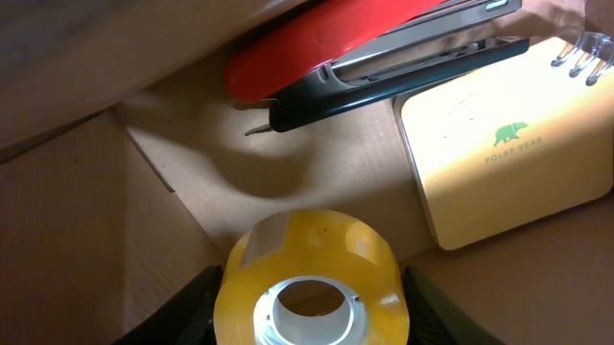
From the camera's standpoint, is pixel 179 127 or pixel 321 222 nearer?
pixel 321 222

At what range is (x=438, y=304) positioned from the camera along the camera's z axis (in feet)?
0.225

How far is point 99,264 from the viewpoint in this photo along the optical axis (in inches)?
3.45

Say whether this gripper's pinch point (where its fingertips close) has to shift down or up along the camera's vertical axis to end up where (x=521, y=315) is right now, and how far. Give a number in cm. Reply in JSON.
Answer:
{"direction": "down", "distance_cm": 2.1}

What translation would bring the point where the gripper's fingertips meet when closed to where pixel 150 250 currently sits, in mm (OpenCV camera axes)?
(-54, -7, 13)

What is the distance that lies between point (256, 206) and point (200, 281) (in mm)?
63

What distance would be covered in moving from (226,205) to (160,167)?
32mm

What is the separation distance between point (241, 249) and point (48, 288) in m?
0.045

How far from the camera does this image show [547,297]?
0.392 feet

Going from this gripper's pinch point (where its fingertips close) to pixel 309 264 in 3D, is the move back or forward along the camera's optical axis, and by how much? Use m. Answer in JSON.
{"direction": "back", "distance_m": 0.022}

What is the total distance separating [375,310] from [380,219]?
0.078 meters

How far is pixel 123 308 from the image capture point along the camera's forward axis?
0.288 ft

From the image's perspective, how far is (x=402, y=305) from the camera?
7.4 cm

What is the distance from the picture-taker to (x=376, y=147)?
13.3 centimetres

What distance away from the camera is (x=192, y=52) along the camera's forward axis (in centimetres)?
9.7

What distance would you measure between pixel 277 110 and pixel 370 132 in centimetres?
4.4

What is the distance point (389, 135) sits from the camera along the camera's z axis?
0.431ft

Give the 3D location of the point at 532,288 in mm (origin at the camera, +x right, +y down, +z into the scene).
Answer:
(90, 47, 124)

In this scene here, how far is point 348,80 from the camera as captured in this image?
10.8cm

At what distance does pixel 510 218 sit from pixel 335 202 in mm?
81

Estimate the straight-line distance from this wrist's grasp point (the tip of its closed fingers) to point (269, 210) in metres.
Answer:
0.054

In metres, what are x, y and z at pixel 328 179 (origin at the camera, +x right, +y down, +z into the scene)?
(0.008, 0.003, 0.139)

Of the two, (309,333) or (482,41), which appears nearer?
(309,333)

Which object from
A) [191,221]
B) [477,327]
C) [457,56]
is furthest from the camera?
[191,221]

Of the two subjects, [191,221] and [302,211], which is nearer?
[302,211]

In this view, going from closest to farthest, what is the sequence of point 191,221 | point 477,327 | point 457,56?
point 477,327
point 457,56
point 191,221

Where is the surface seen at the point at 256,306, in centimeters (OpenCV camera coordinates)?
(-1.3, 3.4, 7.8)
